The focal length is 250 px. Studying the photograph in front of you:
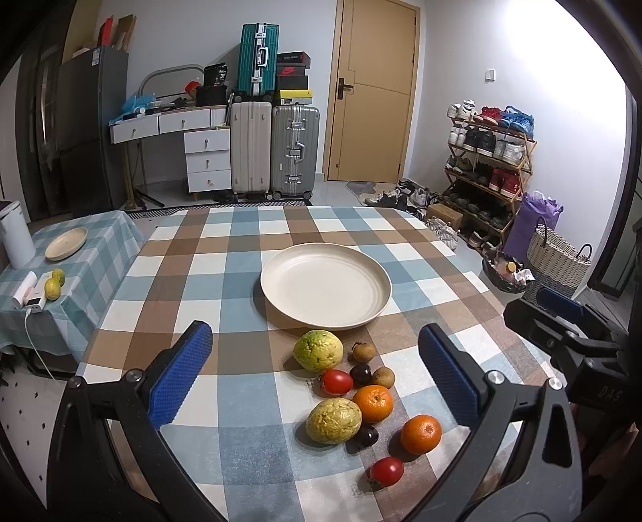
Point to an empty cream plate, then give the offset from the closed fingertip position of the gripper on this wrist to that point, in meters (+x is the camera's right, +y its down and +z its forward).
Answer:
(325, 287), offset (0.016, 0.021, 0.254)

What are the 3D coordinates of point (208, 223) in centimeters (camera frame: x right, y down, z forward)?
(-25.0, -6.6, 54.3)

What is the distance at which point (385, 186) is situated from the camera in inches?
98.63

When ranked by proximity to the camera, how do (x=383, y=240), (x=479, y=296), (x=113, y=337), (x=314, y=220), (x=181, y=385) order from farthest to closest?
(x=314, y=220)
(x=383, y=240)
(x=479, y=296)
(x=113, y=337)
(x=181, y=385)

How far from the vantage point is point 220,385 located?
0.229m

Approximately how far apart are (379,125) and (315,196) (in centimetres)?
107.8

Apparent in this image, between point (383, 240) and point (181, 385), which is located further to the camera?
point (383, 240)

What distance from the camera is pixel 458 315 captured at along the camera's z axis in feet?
1.142

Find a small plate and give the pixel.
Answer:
(66, 243)

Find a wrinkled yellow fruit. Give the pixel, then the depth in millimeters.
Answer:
[334,420], 172 millimeters

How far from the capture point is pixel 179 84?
1506 mm

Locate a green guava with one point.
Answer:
(318, 349)

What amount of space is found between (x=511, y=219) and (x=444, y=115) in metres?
1.247

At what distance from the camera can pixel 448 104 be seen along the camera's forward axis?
5.798 feet

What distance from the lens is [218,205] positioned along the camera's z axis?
173.9 cm

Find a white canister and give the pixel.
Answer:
[14,237]

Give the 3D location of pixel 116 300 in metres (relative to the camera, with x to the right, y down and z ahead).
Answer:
(-0.324, 0.080, 0.301)

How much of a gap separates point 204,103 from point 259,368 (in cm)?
183.4

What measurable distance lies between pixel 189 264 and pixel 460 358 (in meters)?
0.437

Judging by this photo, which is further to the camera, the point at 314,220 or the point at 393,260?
the point at 314,220

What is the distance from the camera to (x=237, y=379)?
0.240 metres

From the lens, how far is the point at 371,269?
415mm
